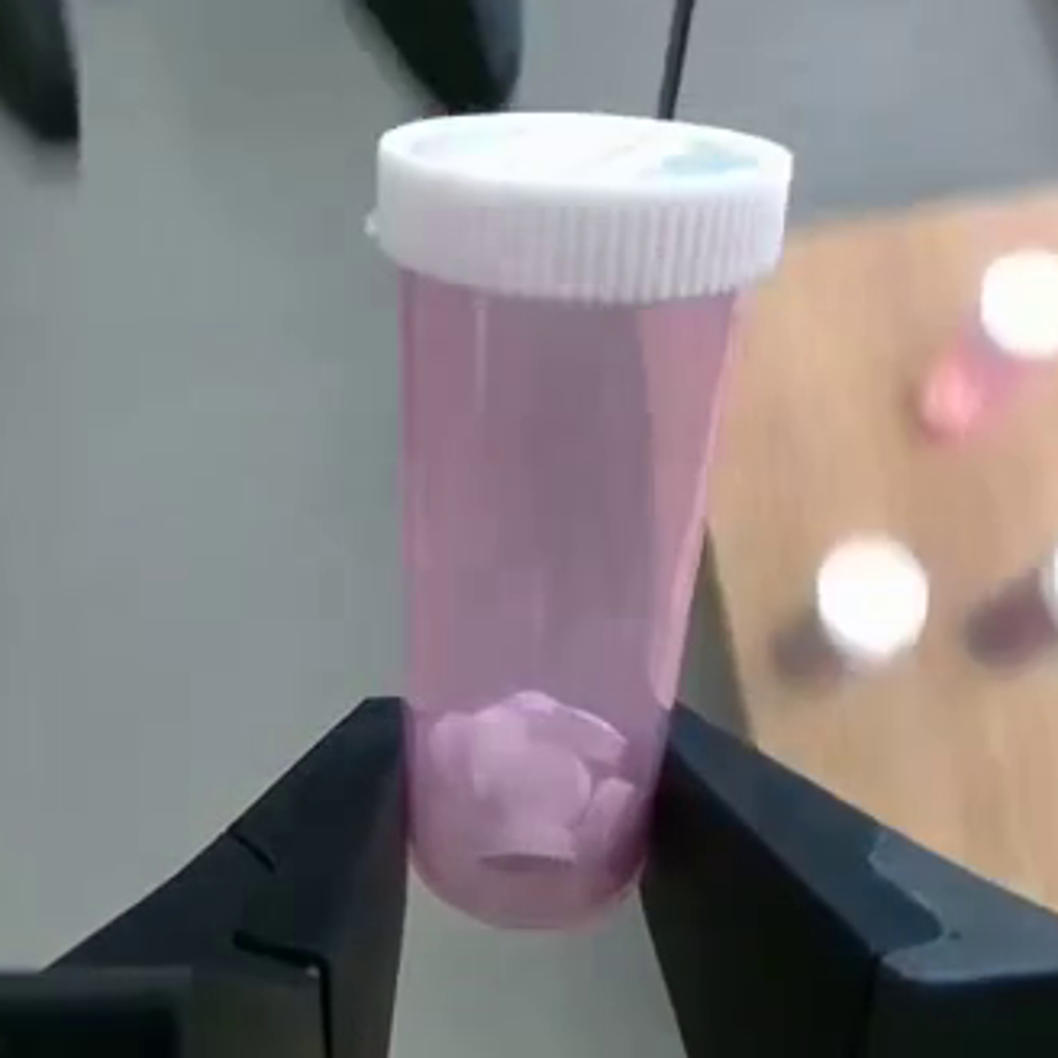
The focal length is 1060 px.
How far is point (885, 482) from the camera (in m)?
0.326
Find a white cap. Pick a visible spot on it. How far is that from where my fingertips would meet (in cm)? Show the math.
Where the fingertips would meet: pixel (542, 758), depth ≈ 10.9 cm
White cap: pixel (588, 208), depth ≈ 6.0 cm
Ahead = object depth - fingertip depth = 6.0 - 10.9 = -4.9 cm
Right of the fingertips ≈ -0.2 cm
Down from the fingertips ≈ -4.0 cm
Distance = sqrt(ahead^2 + right^2 + down^2) = sqrt((-4.9)^2 + (-0.2)^2 + (-4.0)^2) = 6.3 cm
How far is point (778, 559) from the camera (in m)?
0.322
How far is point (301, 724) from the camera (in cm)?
36.5
